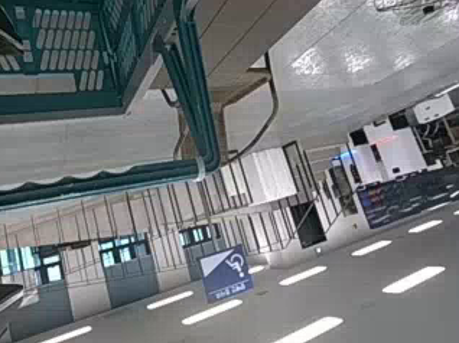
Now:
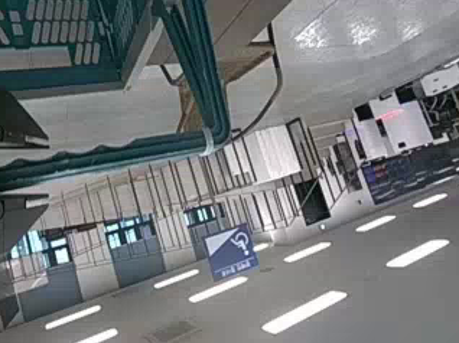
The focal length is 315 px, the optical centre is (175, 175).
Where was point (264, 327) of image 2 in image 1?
out of view
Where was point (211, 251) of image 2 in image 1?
[206, 272]
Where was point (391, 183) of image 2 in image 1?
[387, 208]
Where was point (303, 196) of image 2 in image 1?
[299, 219]
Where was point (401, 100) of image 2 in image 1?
[395, 126]
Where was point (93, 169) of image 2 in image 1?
[95, 192]
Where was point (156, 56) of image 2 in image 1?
[157, 82]
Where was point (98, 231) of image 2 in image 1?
[92, 248]
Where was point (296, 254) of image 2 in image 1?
[292, 277]
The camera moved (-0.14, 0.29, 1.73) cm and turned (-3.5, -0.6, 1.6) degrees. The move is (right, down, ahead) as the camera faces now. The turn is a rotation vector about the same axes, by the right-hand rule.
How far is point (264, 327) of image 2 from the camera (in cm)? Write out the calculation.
Same point in image 1: out of view, so can't triangulate
Estimated depth: about 370.1 cm
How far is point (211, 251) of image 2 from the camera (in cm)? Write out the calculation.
Same point in image 1: (206, 272)
Lens distortion: small
With the camera's turn undone = (206, 272) rotated by (3.5, 0.6, -1.6) degrees = (211, 250)
Disparity in y = 250 - 251 = -1 px, too small to triangulate
Estimated depth: about 376.7 cm
